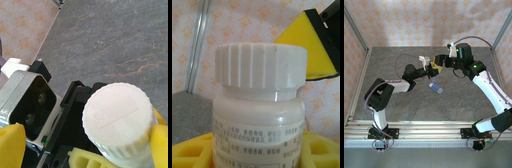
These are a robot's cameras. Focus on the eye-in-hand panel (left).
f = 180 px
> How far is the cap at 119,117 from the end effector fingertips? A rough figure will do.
~2 cm
